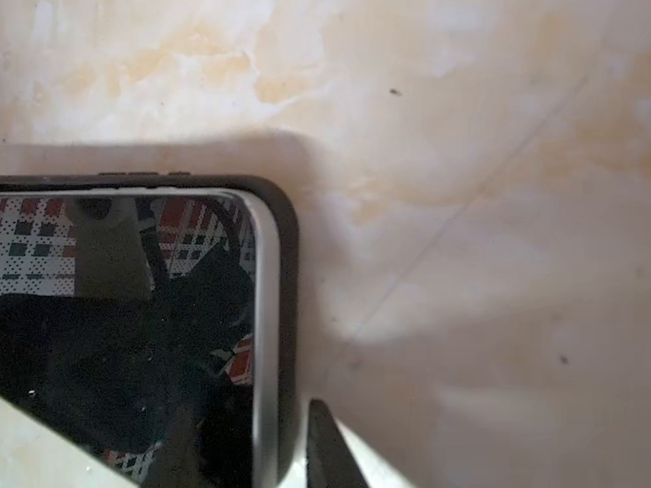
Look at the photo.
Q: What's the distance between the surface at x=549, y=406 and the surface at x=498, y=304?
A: 18 mm
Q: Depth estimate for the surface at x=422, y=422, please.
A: 100 mm
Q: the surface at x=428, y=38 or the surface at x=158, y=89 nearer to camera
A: the surface at x=428, y=38
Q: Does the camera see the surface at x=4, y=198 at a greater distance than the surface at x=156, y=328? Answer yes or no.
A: yes
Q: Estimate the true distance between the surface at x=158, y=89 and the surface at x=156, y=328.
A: 64 mm
